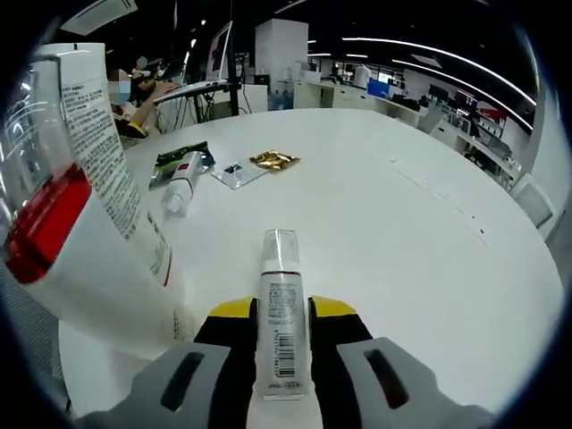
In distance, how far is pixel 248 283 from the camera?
0.145 meters

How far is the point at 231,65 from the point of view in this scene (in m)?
0.564

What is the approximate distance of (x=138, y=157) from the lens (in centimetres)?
35.7

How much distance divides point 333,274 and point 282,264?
0.178ft

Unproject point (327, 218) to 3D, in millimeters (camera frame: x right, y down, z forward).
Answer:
(49, 3, 203)

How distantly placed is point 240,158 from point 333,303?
0.281 metres

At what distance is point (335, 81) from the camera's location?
3146 millimetres

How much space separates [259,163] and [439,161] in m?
0.490

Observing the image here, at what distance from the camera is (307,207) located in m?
0.216

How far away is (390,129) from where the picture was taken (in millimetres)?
554

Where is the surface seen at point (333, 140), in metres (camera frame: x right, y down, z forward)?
(0.113, -0.167, 0.390)

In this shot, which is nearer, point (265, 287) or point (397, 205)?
point (265, 287)

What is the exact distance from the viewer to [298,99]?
10.494 feet

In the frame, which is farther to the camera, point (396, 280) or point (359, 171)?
point (359, 171)

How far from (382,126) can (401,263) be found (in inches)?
24.27

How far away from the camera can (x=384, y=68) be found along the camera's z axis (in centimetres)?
357.1

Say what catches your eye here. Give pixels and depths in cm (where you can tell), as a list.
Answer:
- red band (48,223)
- clear cap (280,269)
- white table (403,232): 18.6 cm

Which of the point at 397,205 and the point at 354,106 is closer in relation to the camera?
the point at 397,205
